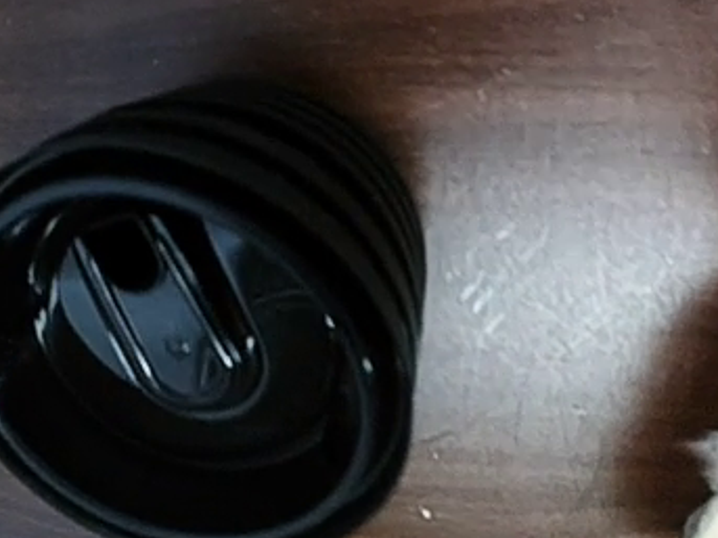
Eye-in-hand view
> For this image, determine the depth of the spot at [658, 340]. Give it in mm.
It's 186 mm away.
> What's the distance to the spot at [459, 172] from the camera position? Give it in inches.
The camera is 6.8 in from the spot at [459, 172].
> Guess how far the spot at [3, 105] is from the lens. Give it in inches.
Close to 7.1 in.
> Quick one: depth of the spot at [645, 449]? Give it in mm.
203 mm or so.
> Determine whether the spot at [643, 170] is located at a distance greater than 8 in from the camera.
no
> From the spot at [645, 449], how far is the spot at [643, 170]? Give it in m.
The distance is about 0.090 m.
